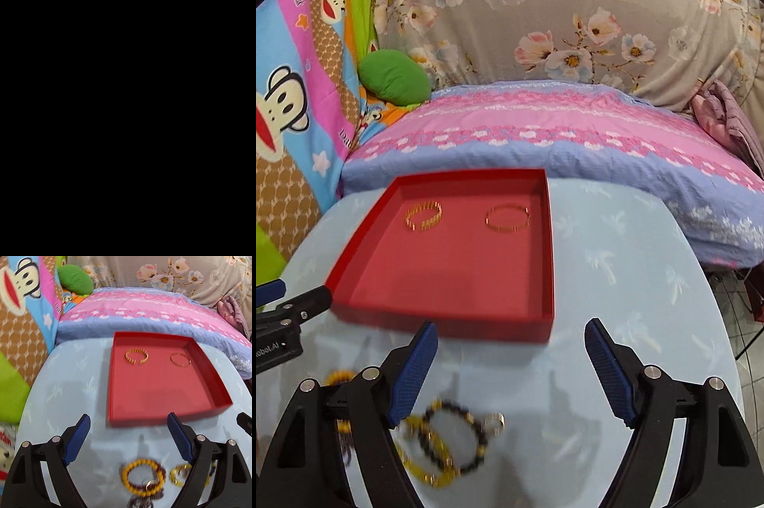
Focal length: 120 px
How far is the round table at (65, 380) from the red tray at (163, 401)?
Around 8.7 inches.
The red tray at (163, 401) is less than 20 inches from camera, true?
Yes.
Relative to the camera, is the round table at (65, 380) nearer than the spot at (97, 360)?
Yes.
